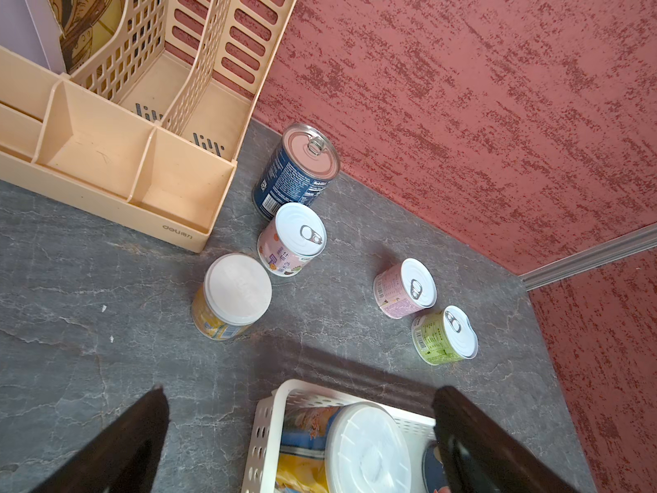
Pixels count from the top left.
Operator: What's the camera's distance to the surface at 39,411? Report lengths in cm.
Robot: 19.4
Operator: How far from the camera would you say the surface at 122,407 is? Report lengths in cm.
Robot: 22.5
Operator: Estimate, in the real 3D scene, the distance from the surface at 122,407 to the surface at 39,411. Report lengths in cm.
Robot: 5.7
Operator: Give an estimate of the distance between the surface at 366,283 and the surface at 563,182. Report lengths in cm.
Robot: 46.7
